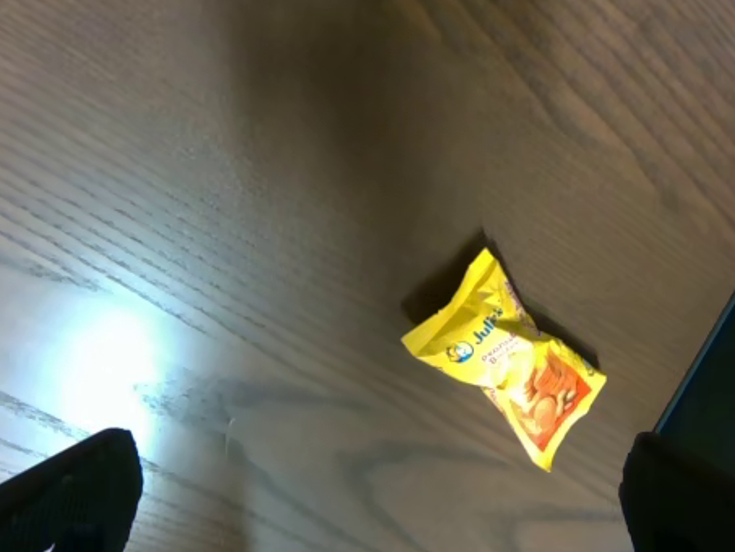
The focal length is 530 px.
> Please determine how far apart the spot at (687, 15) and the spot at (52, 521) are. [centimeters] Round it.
Roughly 35 cm in a straight line.
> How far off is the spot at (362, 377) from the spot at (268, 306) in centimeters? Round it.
Around 6 cm.
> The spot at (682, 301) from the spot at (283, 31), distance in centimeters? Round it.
I'd say 28 cm.
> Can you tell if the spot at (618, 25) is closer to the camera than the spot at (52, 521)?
no
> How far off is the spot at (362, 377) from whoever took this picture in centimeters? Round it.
About 29 cm from the camera.
